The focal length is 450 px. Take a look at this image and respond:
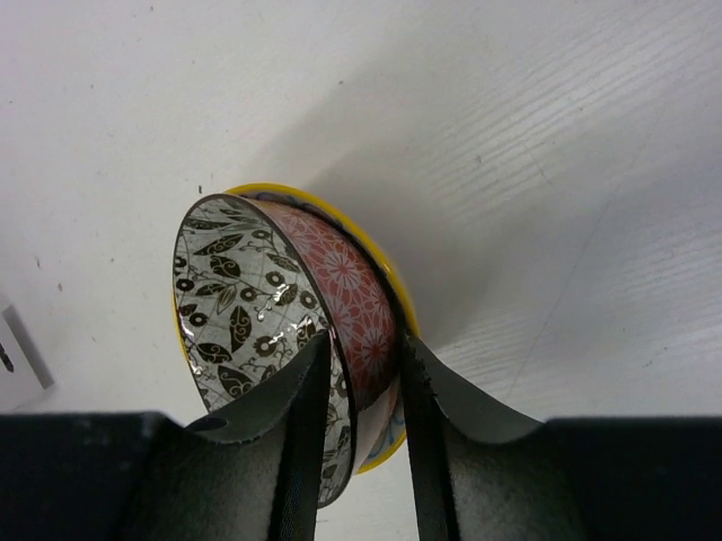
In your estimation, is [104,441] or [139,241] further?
[139,241]

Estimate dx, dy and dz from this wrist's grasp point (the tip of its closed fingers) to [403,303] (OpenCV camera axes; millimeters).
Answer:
(13, -9, 3)

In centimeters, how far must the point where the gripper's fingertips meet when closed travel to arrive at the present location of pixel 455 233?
6.7

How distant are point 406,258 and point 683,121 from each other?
0.371ft

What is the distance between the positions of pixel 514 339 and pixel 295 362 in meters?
0.11

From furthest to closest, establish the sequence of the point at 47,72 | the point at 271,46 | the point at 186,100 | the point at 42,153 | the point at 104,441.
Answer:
the point at 42,153
the point at 47,72
the point at 186,100
the point at 271,46
the point at 104,441

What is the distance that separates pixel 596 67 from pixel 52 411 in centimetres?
46.3

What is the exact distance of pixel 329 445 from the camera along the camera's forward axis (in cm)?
15.8

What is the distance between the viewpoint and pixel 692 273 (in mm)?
156

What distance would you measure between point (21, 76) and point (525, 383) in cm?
35.8

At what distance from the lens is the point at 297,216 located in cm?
15.0

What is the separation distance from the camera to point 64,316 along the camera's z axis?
1.099 feet

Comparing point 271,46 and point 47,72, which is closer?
point 271,46

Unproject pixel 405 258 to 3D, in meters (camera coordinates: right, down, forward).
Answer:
(0.016, -0.009, 0.203)

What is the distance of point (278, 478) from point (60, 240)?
328mm

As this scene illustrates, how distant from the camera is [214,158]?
0.24m

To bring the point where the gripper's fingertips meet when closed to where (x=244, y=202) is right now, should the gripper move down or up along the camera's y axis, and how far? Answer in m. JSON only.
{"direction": "up", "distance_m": 0.043}

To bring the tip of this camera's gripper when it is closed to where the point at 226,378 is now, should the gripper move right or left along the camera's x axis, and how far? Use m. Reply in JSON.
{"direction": "left", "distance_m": 0.065}

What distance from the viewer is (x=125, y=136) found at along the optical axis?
0.26 m

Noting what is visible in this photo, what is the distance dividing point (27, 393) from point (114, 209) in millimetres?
187

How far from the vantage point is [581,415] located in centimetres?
18.5

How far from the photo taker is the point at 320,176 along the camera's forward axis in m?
0.21

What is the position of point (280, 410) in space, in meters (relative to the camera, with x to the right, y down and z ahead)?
(-0.017, 0.025, 0.084)

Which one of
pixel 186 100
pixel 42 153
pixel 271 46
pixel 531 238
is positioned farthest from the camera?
pixel 42 153

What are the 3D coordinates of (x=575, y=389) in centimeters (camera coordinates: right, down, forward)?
(8.6, 4.7, 18.4)

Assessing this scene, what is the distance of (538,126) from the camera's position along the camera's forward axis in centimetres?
16.6

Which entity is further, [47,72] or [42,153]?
[42,153]
